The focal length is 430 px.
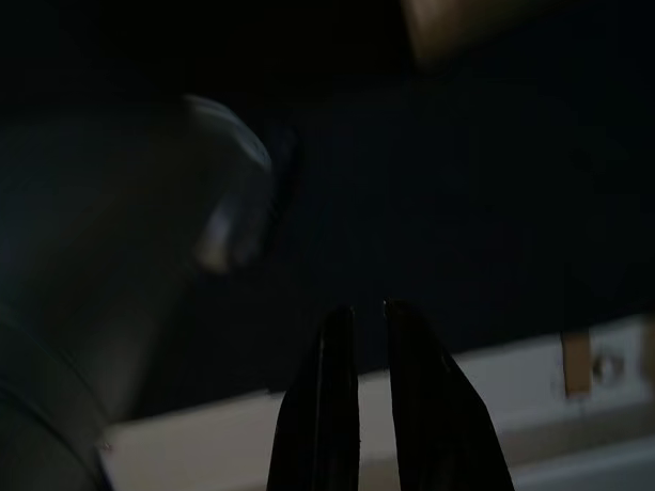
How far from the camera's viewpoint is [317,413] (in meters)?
0.070

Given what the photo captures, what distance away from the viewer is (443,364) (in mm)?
77

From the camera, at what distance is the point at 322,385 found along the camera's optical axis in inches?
2.88

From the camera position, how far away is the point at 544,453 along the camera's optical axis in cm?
71.3

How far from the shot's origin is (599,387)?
0.697 m

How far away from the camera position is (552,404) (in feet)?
2.322

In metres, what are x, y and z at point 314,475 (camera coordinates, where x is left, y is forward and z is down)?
(0.002, 0.063, 0.034)

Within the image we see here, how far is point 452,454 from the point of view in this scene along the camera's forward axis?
0.064 metres

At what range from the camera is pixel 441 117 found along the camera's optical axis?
1.773ft

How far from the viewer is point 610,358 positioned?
687mm
